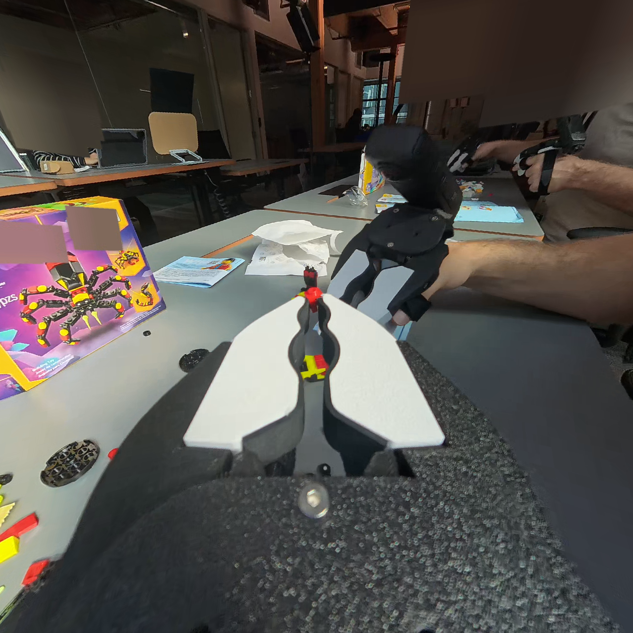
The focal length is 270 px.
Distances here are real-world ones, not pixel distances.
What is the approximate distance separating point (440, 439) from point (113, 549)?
66 mm

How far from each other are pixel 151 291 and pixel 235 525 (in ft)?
1.162

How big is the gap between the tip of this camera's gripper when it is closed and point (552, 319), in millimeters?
344

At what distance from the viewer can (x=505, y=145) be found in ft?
2.226

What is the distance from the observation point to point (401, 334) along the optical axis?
0.291m

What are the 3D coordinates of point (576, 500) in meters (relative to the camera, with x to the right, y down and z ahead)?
(0.162, 0.115, 0.166)

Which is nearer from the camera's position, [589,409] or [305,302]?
[305,302]

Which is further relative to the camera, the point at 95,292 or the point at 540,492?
the point at 95,292

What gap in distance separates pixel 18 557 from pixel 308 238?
0.449 m

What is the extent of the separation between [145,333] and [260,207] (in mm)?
3600

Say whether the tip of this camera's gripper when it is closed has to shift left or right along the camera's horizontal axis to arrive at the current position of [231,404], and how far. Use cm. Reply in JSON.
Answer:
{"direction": "left", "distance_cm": 2.2}

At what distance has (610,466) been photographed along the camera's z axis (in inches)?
7.17

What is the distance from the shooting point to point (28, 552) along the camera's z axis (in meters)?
0.150

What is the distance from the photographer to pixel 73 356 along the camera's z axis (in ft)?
0.896

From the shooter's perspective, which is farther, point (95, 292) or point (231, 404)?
point (95, 292)

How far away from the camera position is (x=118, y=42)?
308.9 cm

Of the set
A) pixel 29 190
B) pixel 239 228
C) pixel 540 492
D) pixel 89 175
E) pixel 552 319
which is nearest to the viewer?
pixel 540 492

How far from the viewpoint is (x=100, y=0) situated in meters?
2.866

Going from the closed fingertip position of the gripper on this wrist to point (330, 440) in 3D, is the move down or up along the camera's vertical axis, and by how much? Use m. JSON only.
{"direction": "down", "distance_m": 0.045}

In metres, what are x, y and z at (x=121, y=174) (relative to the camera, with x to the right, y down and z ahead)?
(-1.065, -0.773, 1.451)

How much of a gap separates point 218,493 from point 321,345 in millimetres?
245

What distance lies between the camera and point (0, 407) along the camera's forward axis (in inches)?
9.16

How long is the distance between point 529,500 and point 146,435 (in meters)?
0.085

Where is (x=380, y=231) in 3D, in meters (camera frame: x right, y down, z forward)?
(0.062, -0.082, 0.255)

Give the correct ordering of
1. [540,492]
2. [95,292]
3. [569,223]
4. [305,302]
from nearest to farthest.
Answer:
[305,302]
[540,492]
[95,292]
[569,223]

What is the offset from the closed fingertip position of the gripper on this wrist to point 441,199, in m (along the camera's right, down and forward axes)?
(0.106, -0.089, 0.080)

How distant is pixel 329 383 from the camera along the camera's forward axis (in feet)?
0.257
